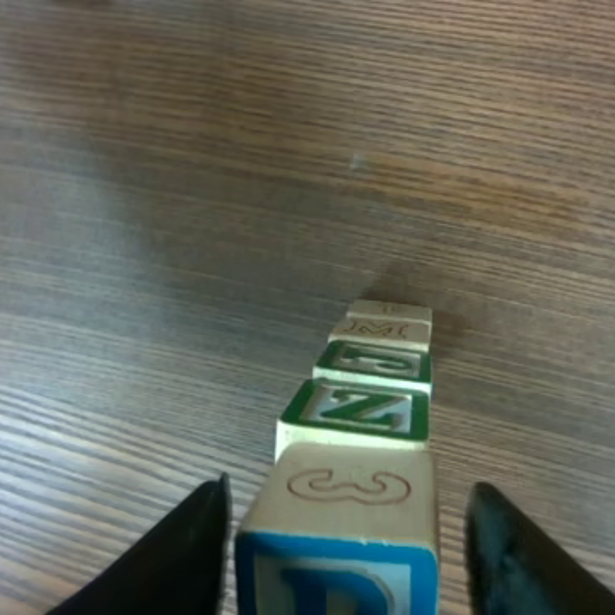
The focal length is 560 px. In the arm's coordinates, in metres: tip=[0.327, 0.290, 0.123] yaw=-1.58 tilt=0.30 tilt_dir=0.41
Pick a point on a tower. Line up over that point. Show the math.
Tower: at (340, 448)
Going straight down, the gripper lands at: (347, 510)
Offset right in the image ≈ -0.002 m
Offset up in the image ≈ 0.006 m
Image right, in the arm's axes = (cos(yaw), sin(yaw)) = (cos(-1.58), sin(-1.58)) = (-0.009, -1.000)
Image up, in the arm's axes = (-sin(yaw), cos(yaw)) = (1.000, -0.009)
Move = offset right * image right + offset up * image up = -0.002 * (-0.009, -1.000) + 0.006 * (1.000, -0.009) = (0.006, 0.002) m
Target = tip + move = (0.327, 0.290) + (0.006, 0.002) = (0.333, 0.292) m
Length of the move = sqrt(0.006^2 + 0.002^2) = 0.006 m
Lined up before moving (within 0.02 m)? 0.006 < 0.02, so yes
